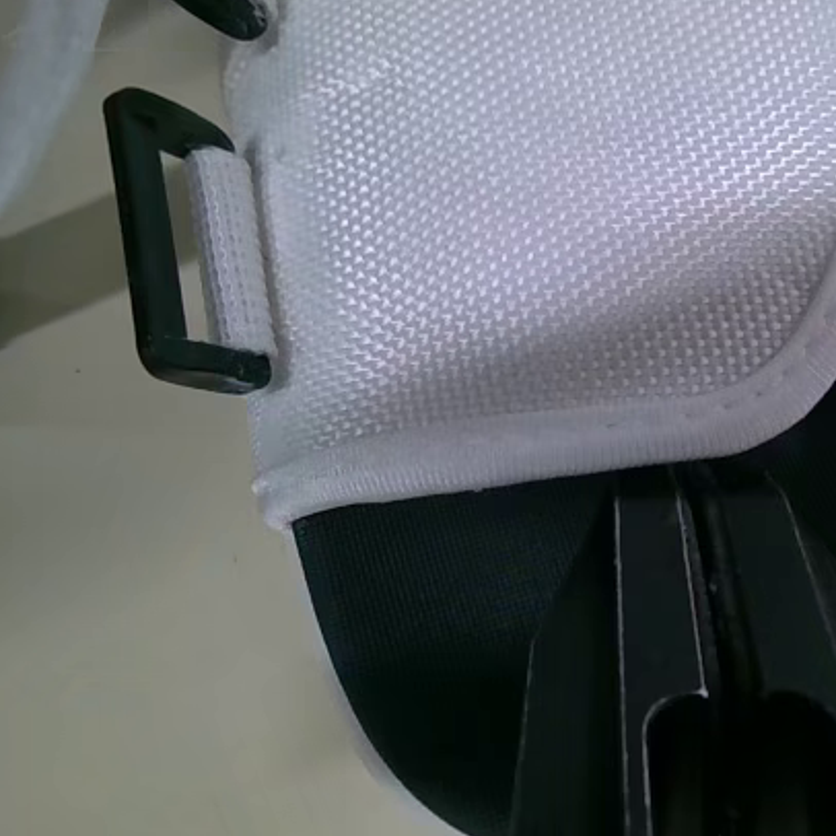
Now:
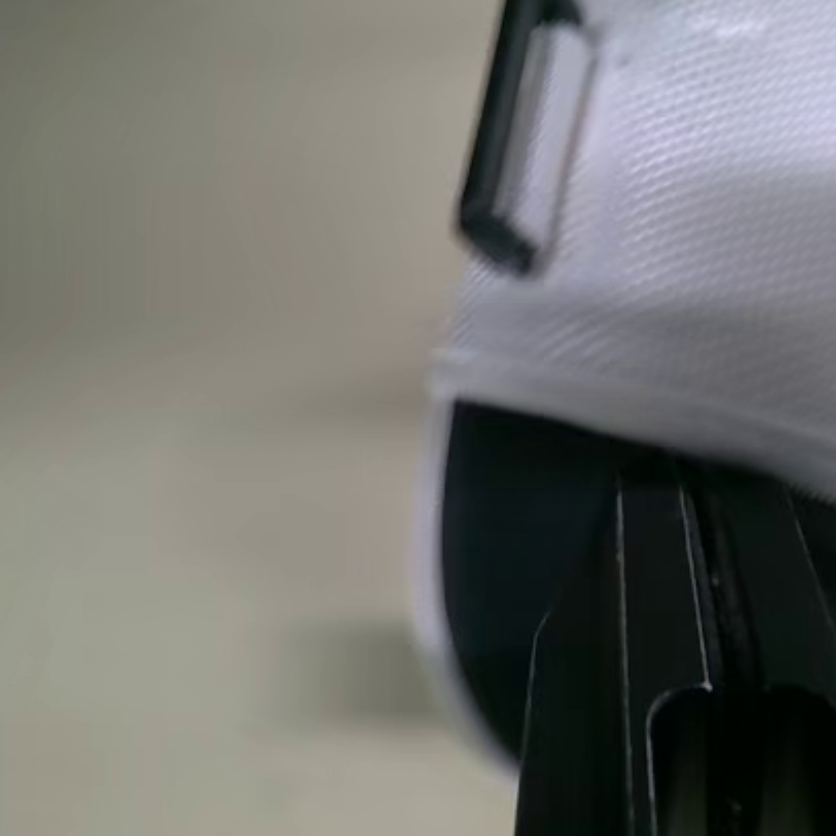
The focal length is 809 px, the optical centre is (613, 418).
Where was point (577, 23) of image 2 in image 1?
[223, 139]
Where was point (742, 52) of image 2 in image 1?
[393, 111]
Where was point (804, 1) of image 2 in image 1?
[435, 48]
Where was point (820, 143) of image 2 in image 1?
[482, 161]
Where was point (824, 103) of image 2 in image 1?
[477, 127]
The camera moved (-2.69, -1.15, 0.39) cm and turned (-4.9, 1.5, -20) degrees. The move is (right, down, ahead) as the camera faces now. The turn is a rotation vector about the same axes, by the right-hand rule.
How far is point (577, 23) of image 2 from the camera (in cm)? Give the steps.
Same point in image 1: (223, 139)
Lens distortion: small
Corrected for the turn = (223, 139) rotated by (4.9, -1.5, 20) degrees = (319, -72)
Disparity in x = 319 − 577 = -258 px
Pixels from centre = 319 − 613 = -294 px
Depth = (focal length × move right − pixels from centre × move ahead) ÷ disparity = (809 × (-2.69) − (-294) × 0.39) ÷ (-258) = (-2176.21 − (-114.66)) ÷ (-258) = -2061.55 ÷ (-258) = 8.0 cm
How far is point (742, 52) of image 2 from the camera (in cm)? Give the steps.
Same point in image 1: (393, 111)
Lens distortion: small
Corrected for the turn = (393, 111) rotated by (4.9, -1.5, 20) degrees = (498, -36)
Disparity in x = 498 − 742 = -244 px
Pixels from centre = 498 − 613 = -115 px
Depth = (focal length × move right − pixels from centre × move ahead) ÷ disparity = (809 × (-2.69) − (-115) × 0.39) ÷ (-244) = (-2176.21 − (-44.85)) ÷ (-244) = -2131.36 ÷ (-244) = 8.7 cm
